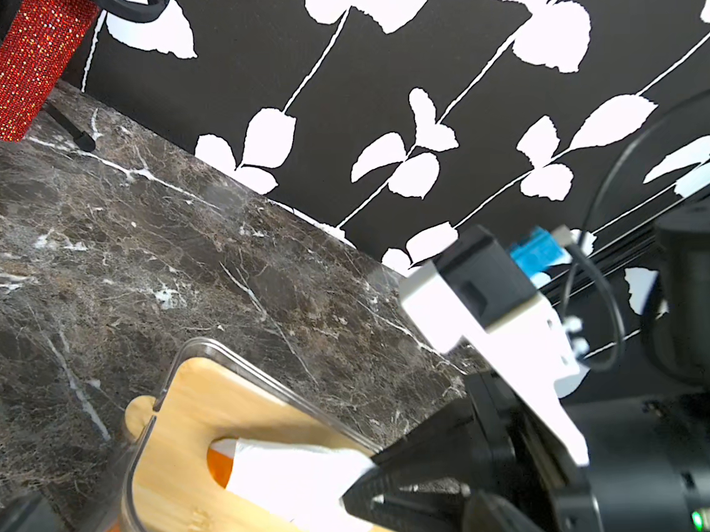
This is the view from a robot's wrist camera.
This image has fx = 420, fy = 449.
- range to the point at [134, 102]: 50.9 centimetres.
- distance from the point at [0, 87] to the point at [568, 100]: 68.8 centimetres.
- the point at [568, 100] vs the tissue paper at [295, 487] farther: The point at [568, 100].
- real distance the point at [13, 327] to the tissue paper at [295, 487]: 22.6 centimetres.
- the point at [249, 22]-the point at [13, 327] closer to camera: The point at [13, 327].
- lens-to-point at [157, 94] distance: 51.1 centimetres.
- 3D distance between the point at [157, 94] and the point at [115, 35]: 7.8 centimetres.
- depth to the point at [115, 35]: 45.3 centimetres.
